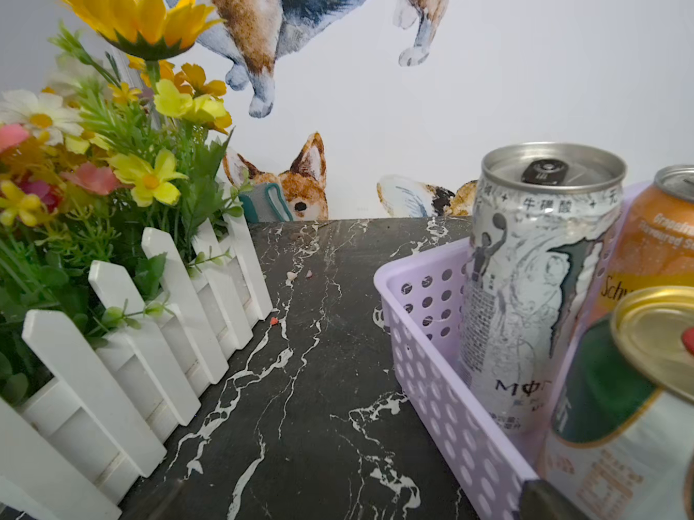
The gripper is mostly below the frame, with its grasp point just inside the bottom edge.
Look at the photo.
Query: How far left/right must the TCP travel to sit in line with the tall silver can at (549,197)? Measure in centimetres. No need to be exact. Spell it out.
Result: Right by seven centimetres.
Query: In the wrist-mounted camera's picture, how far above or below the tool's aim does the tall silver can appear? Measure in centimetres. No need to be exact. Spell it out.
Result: Up by six centimetres.
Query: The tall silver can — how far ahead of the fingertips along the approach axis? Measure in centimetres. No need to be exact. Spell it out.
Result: Seven centimetres.
